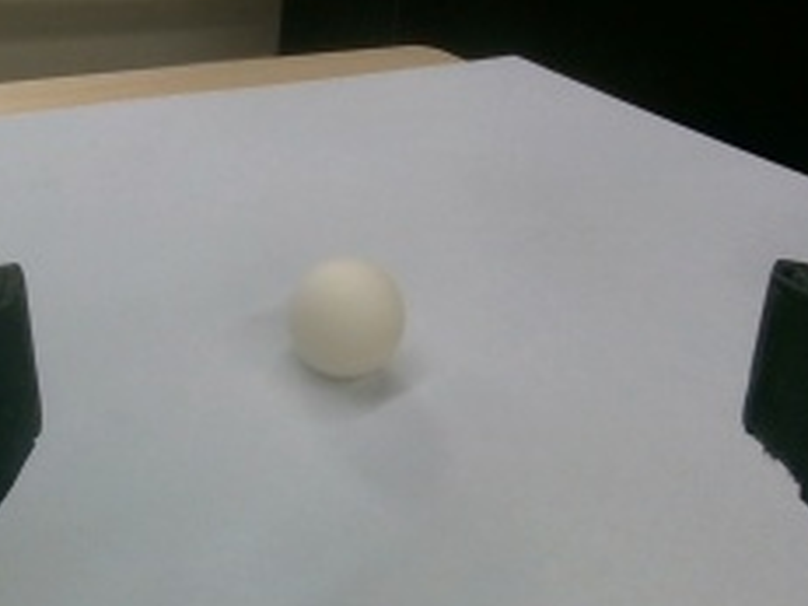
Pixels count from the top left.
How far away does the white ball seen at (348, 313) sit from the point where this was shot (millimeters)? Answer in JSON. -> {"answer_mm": 243}
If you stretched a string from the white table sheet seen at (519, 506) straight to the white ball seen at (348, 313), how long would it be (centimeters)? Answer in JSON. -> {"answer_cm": 7.7}
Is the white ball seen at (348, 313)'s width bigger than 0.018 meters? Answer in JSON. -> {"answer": true}
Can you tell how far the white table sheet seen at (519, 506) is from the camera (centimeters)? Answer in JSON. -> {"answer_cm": 22.6}
